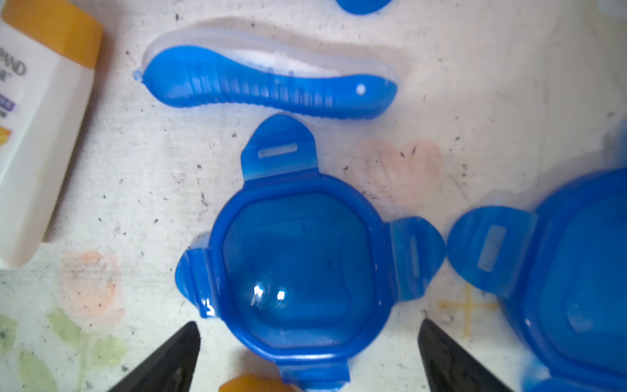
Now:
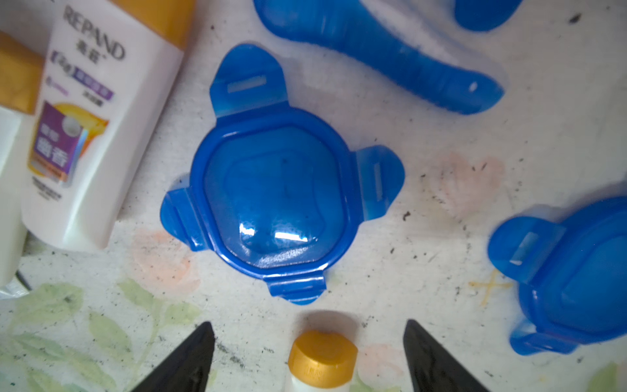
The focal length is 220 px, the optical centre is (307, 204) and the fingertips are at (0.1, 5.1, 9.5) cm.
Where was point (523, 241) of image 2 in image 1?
[489, 238]
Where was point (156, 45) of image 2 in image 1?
[55, 61]
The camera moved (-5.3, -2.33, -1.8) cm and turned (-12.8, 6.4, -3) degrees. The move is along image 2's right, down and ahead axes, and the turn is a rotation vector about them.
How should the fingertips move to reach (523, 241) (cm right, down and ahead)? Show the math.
In image 1: (489, 238)
Lens distortion: small
Without the rotation = (489, 238) rotated by (12.8, -6.4, 3) degrees = (448, 196)
Disparity in x = 448 - 523 = -75 px
Pixels from centre = 448 - 307 = 141 px
Depth = (focal length * move right - pixels from centre * move ahead) / disparity = (220 * (-5.3) - 141 * (-1.8)) / (-75) = (-1166 - (-253.8)) / (-75) = -912.2 / (-75) = 12.2 cm
Right of the camera: about 12.1 cm
Down from the camera: about 1.9 cm
From the fingertips = (right, down, depth) - fingertips = (12.1, 1.9, 12.2) - (0.1, 5.1, 9.5) = (12.0, -3.2, 2.7) cm
Between the fingers? no
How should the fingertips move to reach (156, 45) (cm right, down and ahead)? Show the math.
In image 1: (55, 61)
Lens distortion: small
Without the rotation = (55, 61) rotated by (12.8, -6.4, 3) degrees = (-73, -82)
Disparity in x = -73 - 156 = -229 px
Pixels from centre = -73 - 307 = -380 px
Depth = (focal length * move right - pixels from centre * move ahead) / disparity = (220 * (-5.3) - (-380) * (-1.8)) / (-229) = (-1166 - 684) / (-229) = -1850 / (-229) = 8.1 cm
Right of the camera: about -5.5 cm
Down from the camera: about -5.5 cm
From the fingertips = (right, down, depth) - fingertips = (-5.5, -5.5, 8.1) - (0.1, 5.1, 9.5) = (-5.6, -10.6, -1.4) cm
Between the fingers? no
